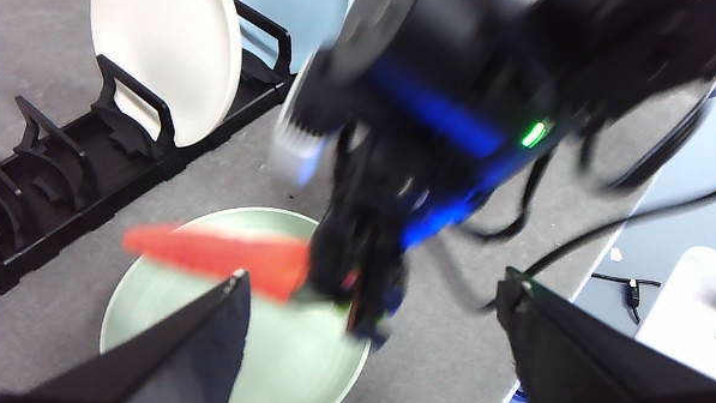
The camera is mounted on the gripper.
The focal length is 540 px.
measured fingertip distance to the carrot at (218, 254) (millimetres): 184
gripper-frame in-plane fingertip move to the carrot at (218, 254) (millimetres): left: 86 and down: 71
